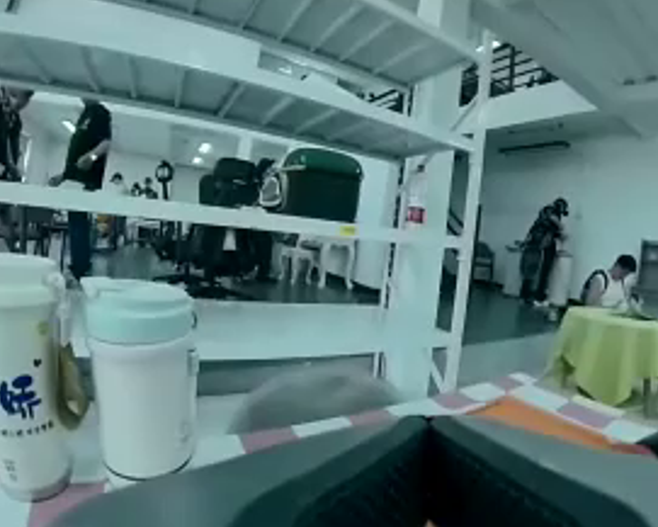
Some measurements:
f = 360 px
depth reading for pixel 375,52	5.0 feet.
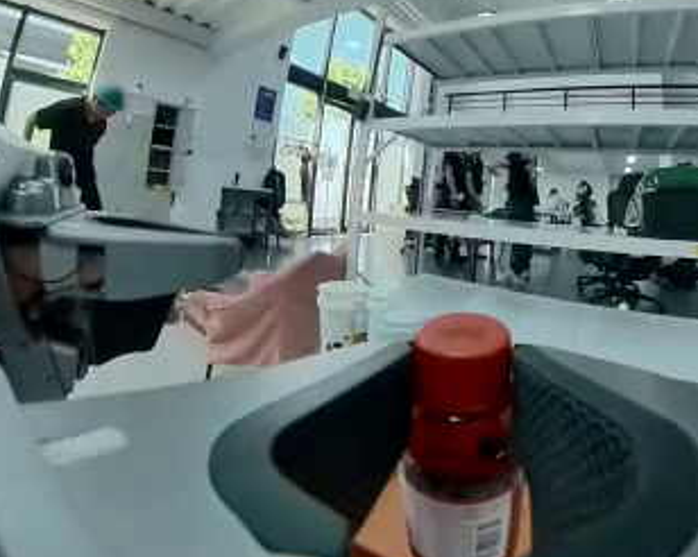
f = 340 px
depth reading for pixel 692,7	1.6 feet.
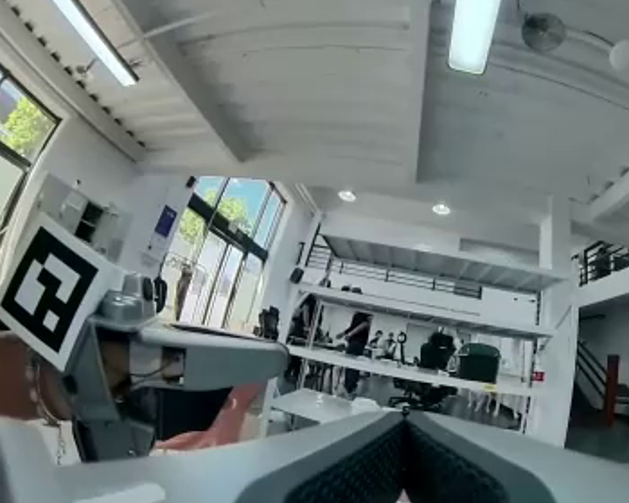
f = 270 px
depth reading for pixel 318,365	12.8 feet.
